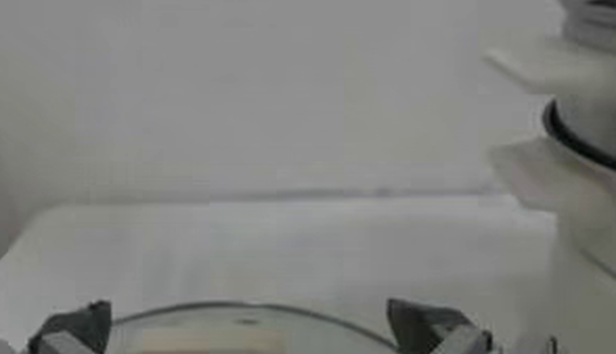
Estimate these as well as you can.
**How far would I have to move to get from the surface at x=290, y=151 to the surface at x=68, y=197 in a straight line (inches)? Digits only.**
9.5

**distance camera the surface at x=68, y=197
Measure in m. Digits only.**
0.709

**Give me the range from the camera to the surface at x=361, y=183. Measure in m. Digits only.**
0.714

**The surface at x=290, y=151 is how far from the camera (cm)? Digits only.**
70.0

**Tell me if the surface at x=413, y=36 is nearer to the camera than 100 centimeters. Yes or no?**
yes

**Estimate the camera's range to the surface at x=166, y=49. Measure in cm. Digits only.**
66.1

